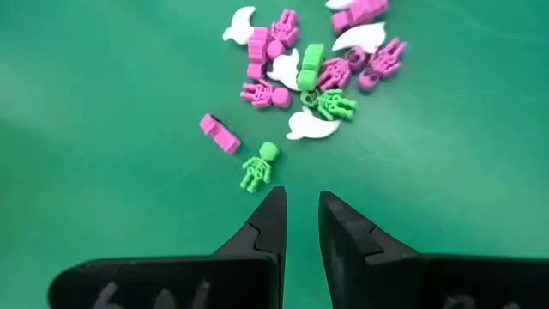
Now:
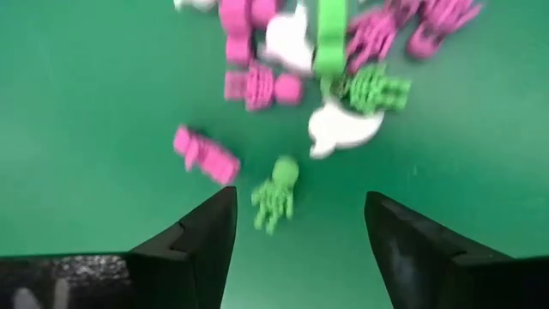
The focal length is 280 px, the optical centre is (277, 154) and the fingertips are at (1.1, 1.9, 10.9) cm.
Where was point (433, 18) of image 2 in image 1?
[372, 65]
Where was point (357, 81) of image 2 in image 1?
[322, 96]
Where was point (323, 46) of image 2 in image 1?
[303, 72]
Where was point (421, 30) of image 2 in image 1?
[364, 72]
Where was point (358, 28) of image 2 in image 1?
[327, 68]
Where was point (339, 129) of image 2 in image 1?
[308, 125]
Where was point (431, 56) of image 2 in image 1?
[370, 88]
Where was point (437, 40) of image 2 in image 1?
[375, 79]
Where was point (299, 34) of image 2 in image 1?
[292, 66]
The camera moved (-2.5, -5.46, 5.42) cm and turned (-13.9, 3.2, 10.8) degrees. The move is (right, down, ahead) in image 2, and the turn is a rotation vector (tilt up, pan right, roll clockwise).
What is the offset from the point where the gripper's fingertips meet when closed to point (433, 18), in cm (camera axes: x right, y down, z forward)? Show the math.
In image 1: (372, 65)
Lens distortion: small
With the camera's turn undone = (372, 65) rotated by (13.9, -3.2, -10.8) degrees = (339, -33)
Parallax in x = 339 - 433 = -94 px
Pixels from centre = 339 - 277 = 62 px
Depth = (focal length * move right - pixels from centre * move ahead) / parallax = (280 * (-2.5) - 62 * 5.42) / (-94) = (-700 - 336.04) / (-94) = -1036.04 / (-94) = 11.0 cm
Right of the camera ≈ 6.2 cm
Down from the camera ≈ -5.5 cm
Offset = (right, down, depth) - fingertips = (6.2, -5.5, 11.0) - (1.1, 1.9, 10.9) = (5.1, -7.4, 0.1) cm
Between the fingers? no
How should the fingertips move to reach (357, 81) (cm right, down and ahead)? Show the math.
In image 1: (322, 96)
Lens distortion: small
With the camera's turn undone = (322, 96) rotated by (13.9, -3.2, -10.8) degrees = (290, 14)
Parallax in x = 290 - 357 = -67 px
Pixels from centre = 290 - 277 = 13 px
Depth = (focal length * move right - pixels from centre * move ahead) / parallax = (280 * (-2.5) - 13 * 5.42) / (-67) = (-700 - 70.46) / (-67) = -770.46 / (-67) = 11.5 cm
Right of the camera = (x - centre x) * depth / focal length = (357 - 277) * 11.5 / 280 = 3.3 cm
Down from the camera = (y - centre y) * depth / focal length = (81 - 154) * 11.5 / 280 = -3.0 cm
Offset = (right, down, depth) - fingertips = (3.3, -3.0, 11.5) - (1.1, 1.9, 10.9) = (2.2, -4.9, 0.6) cm
Between the fingers? no
